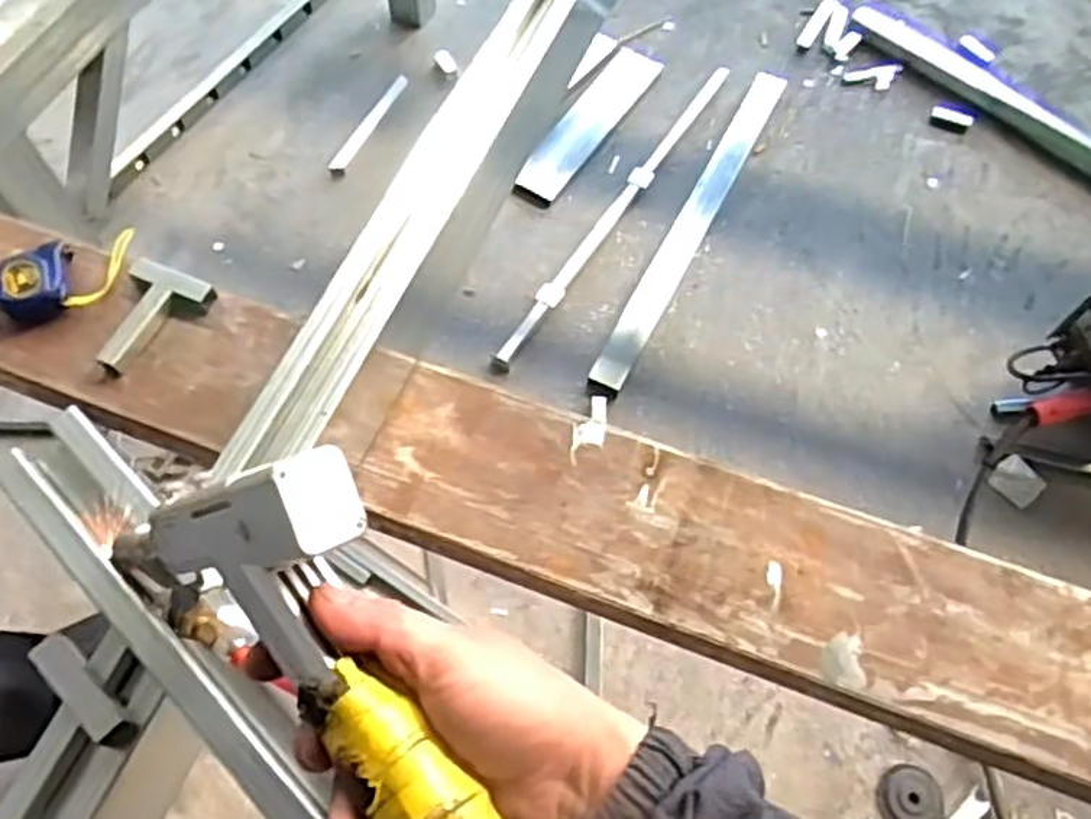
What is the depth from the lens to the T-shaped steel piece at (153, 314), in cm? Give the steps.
Edge pixels: (160, 263), (117, 376)
Real size parallel to the image plane ≈ 10.9 cm
Size in pixels = √((160 − 117)² + (376 − 263)²) = 121 px
Focal length ≈ 880 px
Distance = focal length × real size / size in pixels = 880 × 10.9 / 121 = 79.3 cm
